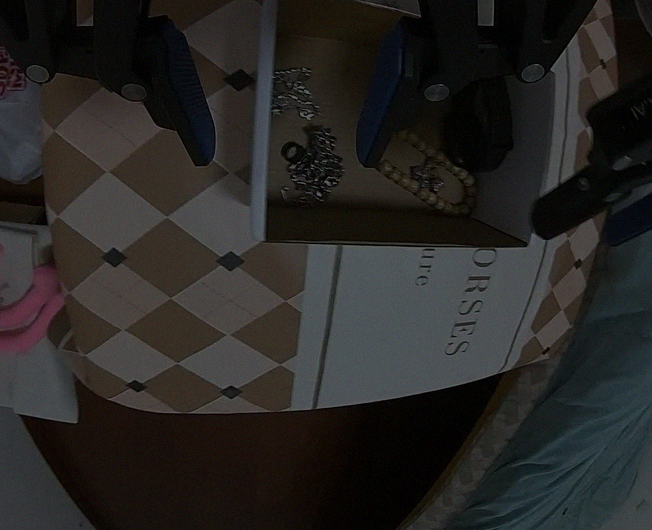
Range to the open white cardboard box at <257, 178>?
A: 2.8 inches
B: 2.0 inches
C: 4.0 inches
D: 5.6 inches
D
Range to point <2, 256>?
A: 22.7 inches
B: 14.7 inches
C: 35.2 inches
B
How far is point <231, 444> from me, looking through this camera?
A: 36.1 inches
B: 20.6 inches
A
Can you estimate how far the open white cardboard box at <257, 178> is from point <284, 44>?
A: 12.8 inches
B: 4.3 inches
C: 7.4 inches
B
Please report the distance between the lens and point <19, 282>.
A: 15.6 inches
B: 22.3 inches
A
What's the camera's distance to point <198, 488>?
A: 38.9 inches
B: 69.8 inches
A
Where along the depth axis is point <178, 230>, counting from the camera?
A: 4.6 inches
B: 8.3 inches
B
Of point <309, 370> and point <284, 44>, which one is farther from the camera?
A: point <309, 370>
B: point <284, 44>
A
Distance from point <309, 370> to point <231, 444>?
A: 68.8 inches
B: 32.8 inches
B
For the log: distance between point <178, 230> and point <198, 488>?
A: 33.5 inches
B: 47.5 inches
B
